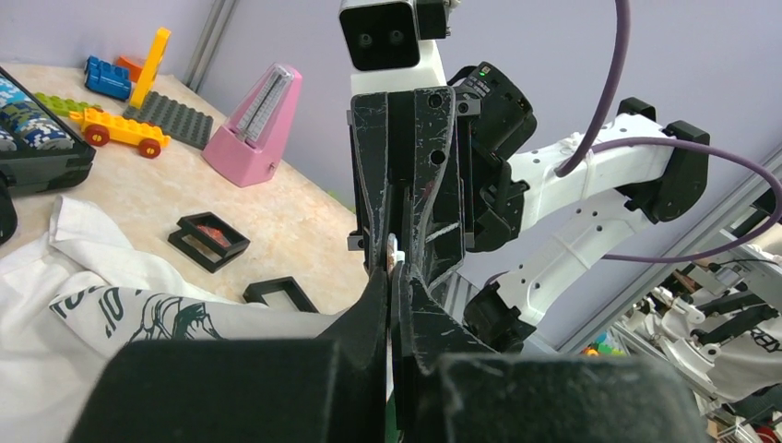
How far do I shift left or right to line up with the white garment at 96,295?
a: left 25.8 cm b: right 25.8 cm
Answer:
a
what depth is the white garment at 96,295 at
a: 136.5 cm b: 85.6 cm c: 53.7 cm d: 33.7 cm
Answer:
d
